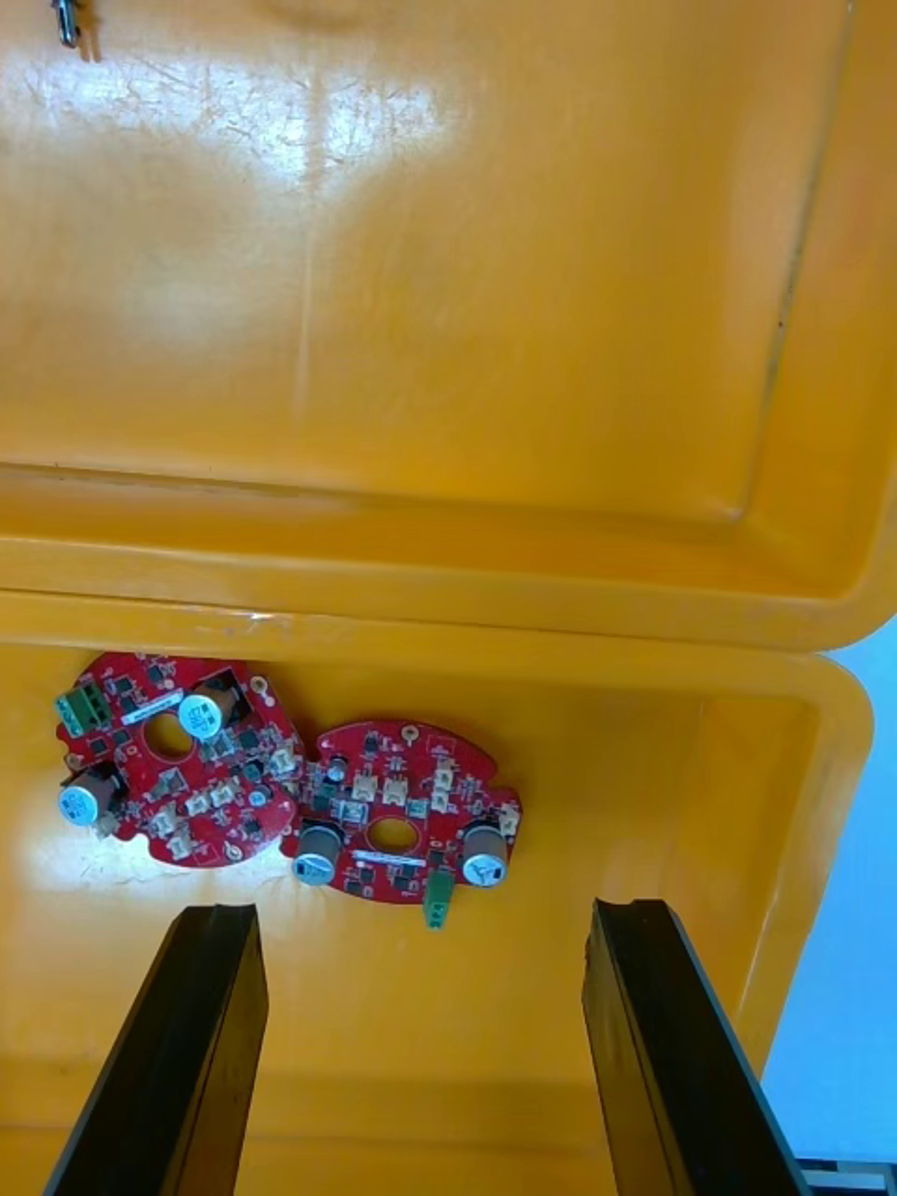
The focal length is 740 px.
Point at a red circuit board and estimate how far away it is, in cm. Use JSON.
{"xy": [243, 787], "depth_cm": 26.6}
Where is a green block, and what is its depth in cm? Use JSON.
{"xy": [438, 894], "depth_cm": 28.4}
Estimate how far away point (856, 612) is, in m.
0.194
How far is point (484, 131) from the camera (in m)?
0.217
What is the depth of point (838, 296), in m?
0.212
